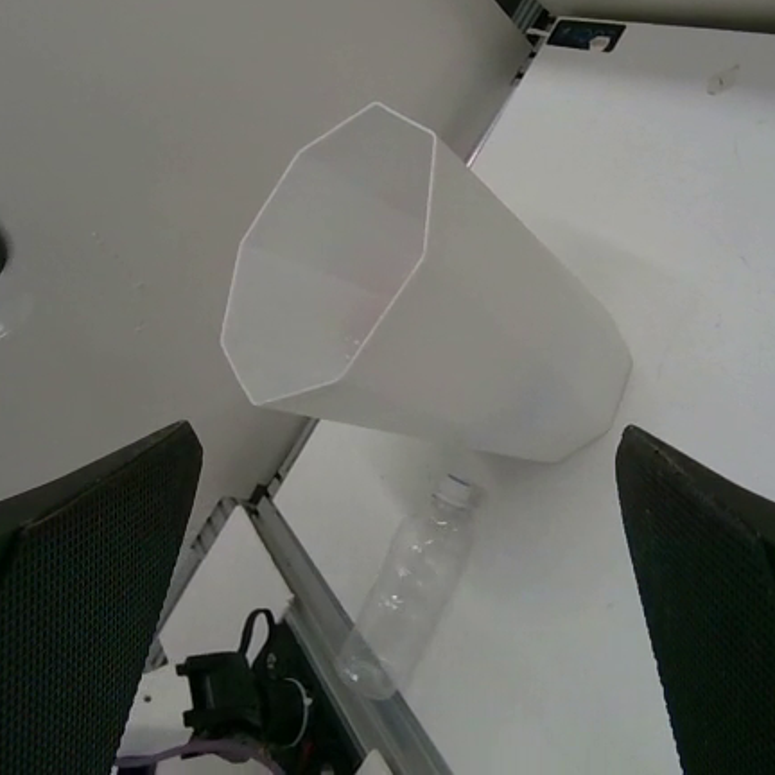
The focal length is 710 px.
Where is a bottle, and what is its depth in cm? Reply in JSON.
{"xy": [383, 650], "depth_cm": 69.1}
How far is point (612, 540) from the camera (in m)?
0.569
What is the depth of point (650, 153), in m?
0.675
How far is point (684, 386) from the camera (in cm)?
57.3
